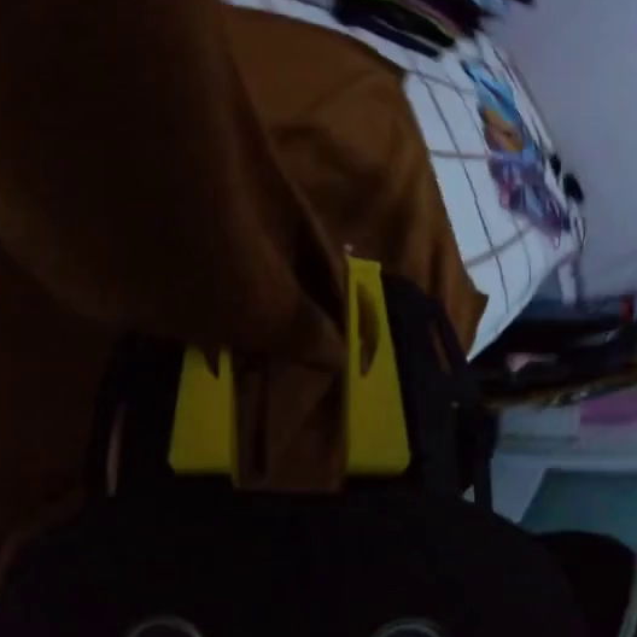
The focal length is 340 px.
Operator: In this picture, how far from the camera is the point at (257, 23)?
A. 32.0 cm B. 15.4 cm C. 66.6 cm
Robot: A. 32.0 cm
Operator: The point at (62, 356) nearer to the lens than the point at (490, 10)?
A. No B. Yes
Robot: B. Yes
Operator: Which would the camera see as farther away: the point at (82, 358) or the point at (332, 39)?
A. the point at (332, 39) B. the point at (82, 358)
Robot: A. the point at (332, 39)
